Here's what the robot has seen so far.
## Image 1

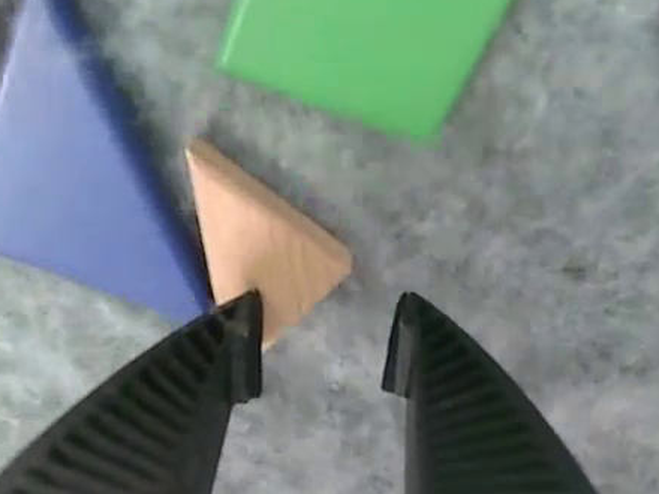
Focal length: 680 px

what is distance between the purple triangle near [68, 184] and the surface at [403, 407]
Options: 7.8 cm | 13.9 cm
7.8 cm
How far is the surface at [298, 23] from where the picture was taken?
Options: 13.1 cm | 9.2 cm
9.2 cm
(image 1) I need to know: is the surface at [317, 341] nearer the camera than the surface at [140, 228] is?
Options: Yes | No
No
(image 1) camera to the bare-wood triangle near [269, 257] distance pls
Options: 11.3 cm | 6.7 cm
11.3 cm
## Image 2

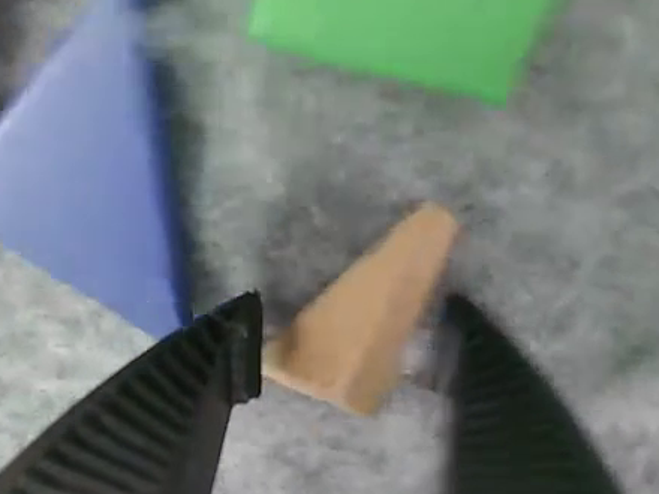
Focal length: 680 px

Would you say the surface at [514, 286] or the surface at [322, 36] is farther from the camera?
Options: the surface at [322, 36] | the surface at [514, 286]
the surface at [514, 286]
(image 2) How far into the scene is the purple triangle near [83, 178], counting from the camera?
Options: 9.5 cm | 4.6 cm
9.5 cm
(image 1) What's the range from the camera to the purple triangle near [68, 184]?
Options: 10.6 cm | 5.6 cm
10.6 cm
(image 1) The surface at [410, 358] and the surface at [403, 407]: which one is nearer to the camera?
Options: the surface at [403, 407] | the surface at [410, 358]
the surface at [410, 358]
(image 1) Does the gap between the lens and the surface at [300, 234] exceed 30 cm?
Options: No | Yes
No
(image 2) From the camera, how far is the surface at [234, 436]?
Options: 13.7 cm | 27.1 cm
13.7 cm
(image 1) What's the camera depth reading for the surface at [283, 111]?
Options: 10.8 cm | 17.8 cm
10.8 cm
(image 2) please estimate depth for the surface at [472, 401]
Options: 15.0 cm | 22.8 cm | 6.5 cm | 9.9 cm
9.9 cm
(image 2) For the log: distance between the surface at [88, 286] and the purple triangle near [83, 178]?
2.0 cm.
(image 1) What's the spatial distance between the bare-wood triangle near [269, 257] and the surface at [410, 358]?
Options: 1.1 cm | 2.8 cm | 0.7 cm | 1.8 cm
2.8 cm
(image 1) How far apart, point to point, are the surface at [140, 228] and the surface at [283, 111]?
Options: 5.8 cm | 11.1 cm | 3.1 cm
3.1 cm
